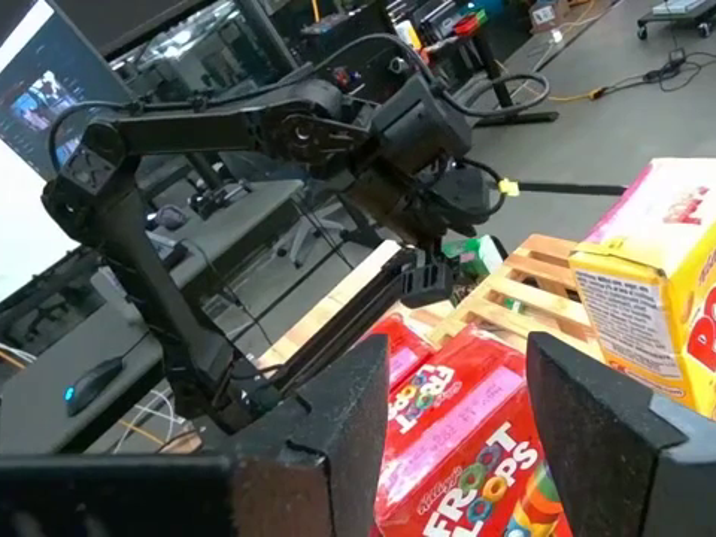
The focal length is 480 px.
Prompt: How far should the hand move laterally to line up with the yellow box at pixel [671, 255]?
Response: 8 centimetres to the right

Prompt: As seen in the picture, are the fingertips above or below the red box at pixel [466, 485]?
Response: above

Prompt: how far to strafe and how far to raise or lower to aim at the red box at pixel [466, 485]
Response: 1 centimetre to the right, 7 centimetres down

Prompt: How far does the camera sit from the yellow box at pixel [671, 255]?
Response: 17 centimetres

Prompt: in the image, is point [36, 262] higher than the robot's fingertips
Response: yes

